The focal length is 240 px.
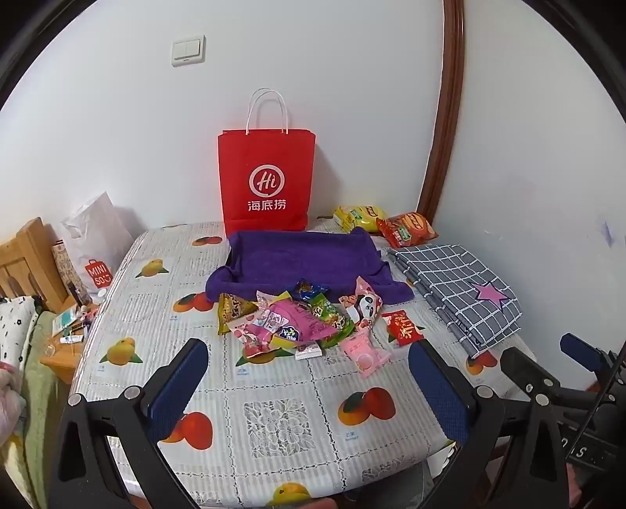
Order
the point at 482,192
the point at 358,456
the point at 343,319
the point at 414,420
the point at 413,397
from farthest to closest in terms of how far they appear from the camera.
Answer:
the point at 482,192, the point at 343,319, the point at 413,397, the point at 414,420, the point at 358,456

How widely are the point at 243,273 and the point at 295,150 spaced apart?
30.2 cm

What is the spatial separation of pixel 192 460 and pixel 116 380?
17.6 cm

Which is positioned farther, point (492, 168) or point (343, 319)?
point (492, 168)

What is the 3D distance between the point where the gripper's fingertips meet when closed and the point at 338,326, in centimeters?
24.5

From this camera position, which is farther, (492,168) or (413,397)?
(492,168)

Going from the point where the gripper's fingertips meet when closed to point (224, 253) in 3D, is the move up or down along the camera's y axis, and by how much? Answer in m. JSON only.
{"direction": "up", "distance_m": 0.078}

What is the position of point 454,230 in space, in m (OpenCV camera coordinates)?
(0.505, -0.141, 0.715)

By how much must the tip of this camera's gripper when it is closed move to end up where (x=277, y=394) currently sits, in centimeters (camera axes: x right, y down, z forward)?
(-4.0, 12.7, 15.6)

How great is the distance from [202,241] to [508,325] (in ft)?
2.505

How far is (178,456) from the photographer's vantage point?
0.630 feet

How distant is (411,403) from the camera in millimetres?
280

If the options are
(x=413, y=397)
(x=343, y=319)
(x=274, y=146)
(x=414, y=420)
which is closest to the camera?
(x=414, y=420)

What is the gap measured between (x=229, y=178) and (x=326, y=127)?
0.313 metres

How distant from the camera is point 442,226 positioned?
2.525 feet

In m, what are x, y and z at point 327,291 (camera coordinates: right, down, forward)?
(0.034, 0.035, 0.423)

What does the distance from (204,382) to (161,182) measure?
567 mm

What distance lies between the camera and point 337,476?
0.199m

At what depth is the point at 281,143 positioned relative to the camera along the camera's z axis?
487 millimetres

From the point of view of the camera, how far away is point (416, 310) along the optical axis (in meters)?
0.438

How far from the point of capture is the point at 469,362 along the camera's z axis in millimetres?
333

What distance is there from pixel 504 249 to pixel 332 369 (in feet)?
1.922

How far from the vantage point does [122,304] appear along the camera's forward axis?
0.375 metres

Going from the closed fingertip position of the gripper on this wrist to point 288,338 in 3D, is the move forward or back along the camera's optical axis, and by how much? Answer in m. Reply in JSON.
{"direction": "forward", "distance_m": 0.174}

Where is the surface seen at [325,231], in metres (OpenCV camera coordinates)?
(0.049, -0.115, 0.683)

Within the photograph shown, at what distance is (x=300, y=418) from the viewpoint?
26.0 cm

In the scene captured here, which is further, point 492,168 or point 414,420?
point 492,168
